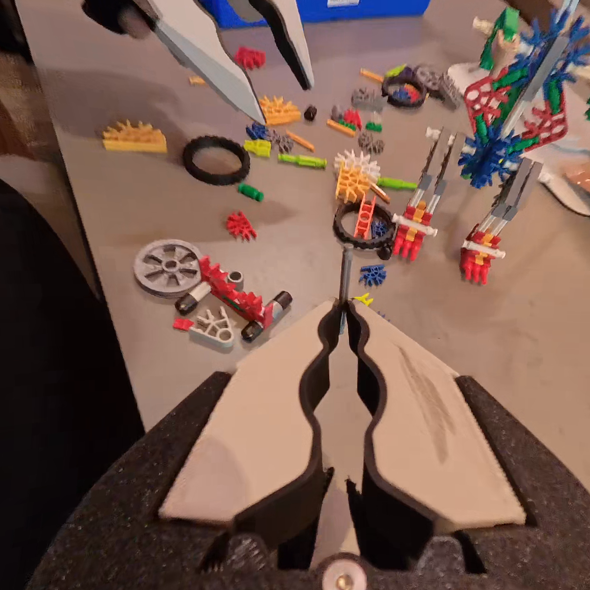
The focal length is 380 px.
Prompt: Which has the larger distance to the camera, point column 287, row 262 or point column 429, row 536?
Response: Point column 287, row 262 is farther.

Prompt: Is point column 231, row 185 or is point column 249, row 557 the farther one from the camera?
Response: Point column 231, row 185 is the farther one.

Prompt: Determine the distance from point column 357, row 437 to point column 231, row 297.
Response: The distance is about 10.5 cm.

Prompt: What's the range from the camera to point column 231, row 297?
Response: 22.2 cm or so.

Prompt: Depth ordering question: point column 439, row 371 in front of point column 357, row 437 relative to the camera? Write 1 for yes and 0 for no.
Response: 1

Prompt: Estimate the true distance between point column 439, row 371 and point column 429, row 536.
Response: Estimated: 4.2 cm.

